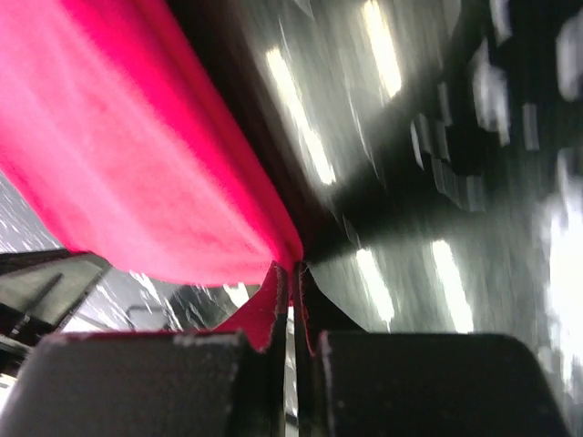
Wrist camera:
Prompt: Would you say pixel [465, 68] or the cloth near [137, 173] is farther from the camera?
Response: cloth near [137, 173]

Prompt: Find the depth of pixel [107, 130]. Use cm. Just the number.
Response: 14.0

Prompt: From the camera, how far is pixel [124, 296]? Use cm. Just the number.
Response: 38.3

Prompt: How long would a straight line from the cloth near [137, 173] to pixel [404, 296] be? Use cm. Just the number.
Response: 11.9

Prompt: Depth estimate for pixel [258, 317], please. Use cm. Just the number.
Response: 8.7

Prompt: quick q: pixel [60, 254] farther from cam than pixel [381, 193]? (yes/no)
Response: Yes

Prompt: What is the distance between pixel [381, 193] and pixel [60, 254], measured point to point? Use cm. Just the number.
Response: 23.8

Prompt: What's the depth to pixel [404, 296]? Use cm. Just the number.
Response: 13.4

